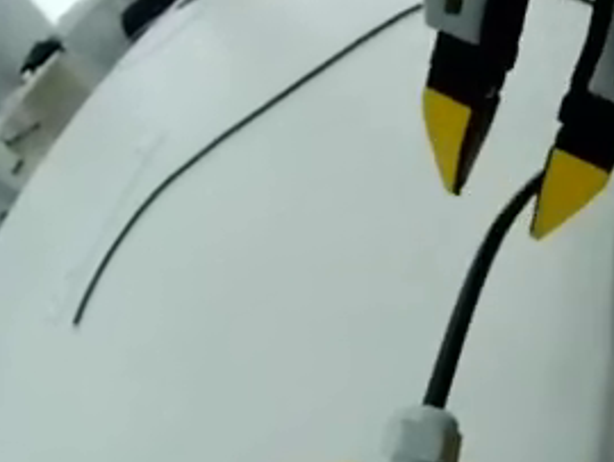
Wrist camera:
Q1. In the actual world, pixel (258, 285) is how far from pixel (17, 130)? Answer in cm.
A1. 528.0

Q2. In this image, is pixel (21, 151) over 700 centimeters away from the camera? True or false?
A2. False

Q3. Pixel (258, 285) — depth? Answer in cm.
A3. 35.0

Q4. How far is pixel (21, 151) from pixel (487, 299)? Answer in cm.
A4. 526.8

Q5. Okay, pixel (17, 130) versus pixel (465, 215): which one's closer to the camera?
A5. pixel (465, 215)

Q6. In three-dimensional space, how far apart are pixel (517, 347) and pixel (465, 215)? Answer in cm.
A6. 9.6

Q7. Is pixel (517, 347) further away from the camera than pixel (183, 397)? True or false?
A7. False

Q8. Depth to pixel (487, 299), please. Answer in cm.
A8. 24.4

